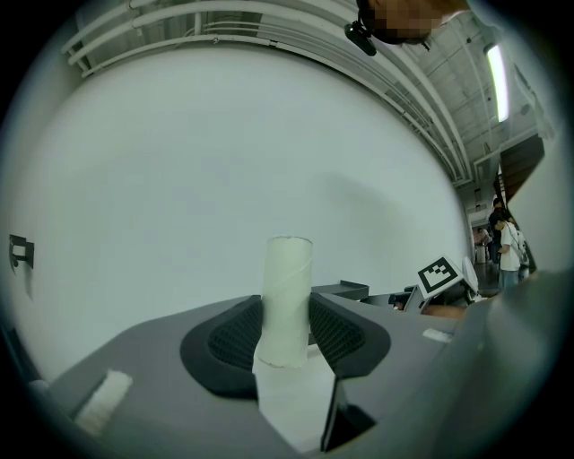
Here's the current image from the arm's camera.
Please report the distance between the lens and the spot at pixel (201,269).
About 0.219 m
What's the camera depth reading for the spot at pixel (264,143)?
About 0.309 m
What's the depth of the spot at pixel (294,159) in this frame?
About 0.328 m
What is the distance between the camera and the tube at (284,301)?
About 0.103 m
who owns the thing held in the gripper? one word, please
unknown
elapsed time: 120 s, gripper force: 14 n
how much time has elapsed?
120 s have elapsed.
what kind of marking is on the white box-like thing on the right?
a black and white square marker
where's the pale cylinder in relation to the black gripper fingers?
it's between the two black gripper fingers.
